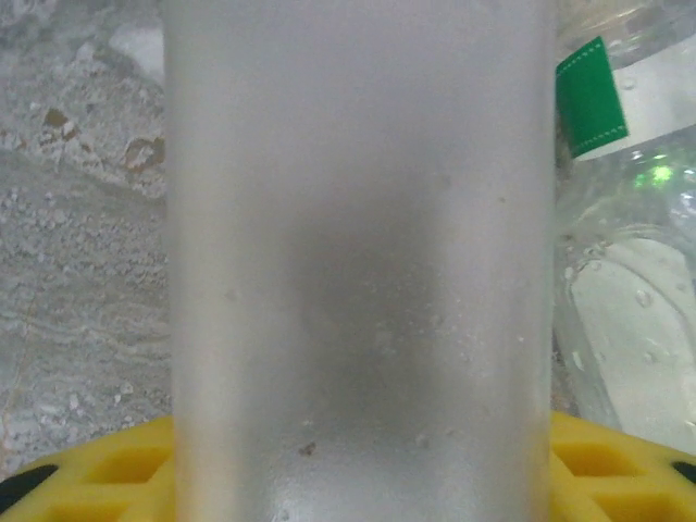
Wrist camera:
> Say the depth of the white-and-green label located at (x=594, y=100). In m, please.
0.105 metres
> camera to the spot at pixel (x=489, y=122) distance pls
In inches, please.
2.3 inches
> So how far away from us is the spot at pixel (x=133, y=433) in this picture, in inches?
2.9 inches
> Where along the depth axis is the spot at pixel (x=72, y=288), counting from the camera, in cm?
10.8 centimetres
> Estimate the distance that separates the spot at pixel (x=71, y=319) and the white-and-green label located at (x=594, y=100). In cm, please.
14.3 centimetres
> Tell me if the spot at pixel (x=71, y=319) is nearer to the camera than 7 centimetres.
no
